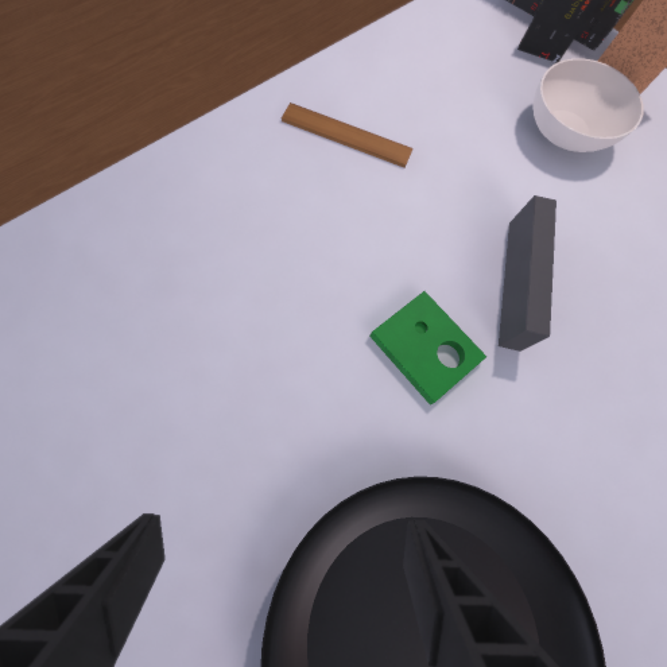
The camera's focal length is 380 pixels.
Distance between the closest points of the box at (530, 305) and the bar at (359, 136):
4 in
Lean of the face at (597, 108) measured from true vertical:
48°
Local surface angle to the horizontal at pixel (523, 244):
90°
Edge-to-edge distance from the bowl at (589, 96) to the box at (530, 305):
3 in
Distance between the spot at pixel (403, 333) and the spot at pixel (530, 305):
4 in
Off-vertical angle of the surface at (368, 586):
90°
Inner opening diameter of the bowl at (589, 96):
4 in
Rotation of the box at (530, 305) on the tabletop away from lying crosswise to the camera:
78°
